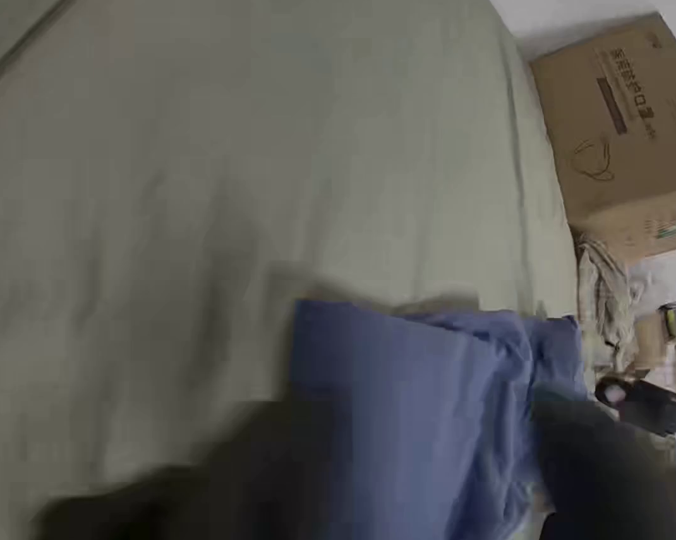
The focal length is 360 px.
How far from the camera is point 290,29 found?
19.2 cm

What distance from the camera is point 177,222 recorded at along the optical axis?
0.434ft

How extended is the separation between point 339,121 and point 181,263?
5.22 inches

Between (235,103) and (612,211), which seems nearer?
(235,103)

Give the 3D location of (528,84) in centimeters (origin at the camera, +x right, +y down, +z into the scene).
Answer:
(48.1, -49.5, 76.6)

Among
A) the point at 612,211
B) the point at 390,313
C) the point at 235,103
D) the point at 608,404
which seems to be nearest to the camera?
the point at 235,103

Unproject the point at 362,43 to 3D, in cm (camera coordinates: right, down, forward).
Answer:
(1.1, -17.7, 24.6)

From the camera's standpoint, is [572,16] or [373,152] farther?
[572,16]

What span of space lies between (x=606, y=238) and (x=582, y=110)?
0.383m

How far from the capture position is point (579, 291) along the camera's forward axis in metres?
0.650

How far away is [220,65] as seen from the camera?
0.155 metres

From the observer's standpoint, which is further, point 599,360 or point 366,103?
point 599,360

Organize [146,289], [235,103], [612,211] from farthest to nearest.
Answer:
[612,211] → [235,103] → [146,289]

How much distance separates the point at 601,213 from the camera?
27.26 inches

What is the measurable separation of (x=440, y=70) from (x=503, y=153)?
0.552ft

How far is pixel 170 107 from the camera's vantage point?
0.444 feet

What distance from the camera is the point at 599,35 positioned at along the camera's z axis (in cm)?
74.2

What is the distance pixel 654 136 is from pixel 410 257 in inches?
33.97

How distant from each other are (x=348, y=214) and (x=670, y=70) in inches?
41.96

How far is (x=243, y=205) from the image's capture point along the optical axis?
0.508 feet

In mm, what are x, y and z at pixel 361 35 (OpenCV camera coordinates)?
(9, -184, 246)

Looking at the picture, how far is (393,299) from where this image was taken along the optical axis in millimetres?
215

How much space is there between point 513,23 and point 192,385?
1.162 m
